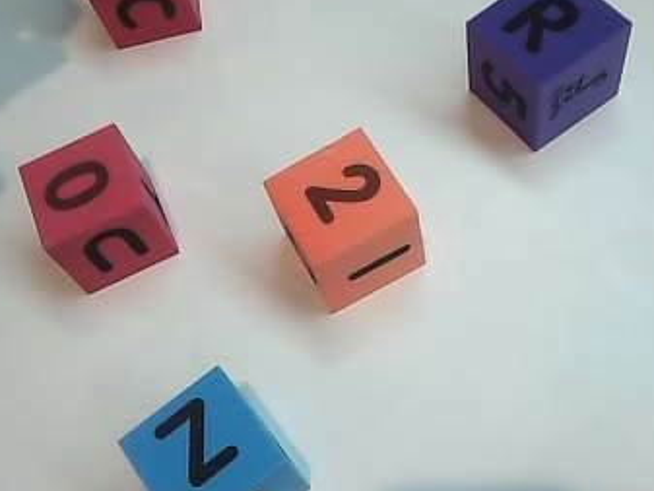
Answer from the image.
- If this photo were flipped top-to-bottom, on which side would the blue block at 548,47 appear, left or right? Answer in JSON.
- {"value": "right"}
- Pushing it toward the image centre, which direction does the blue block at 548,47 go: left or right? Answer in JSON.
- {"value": "left"}
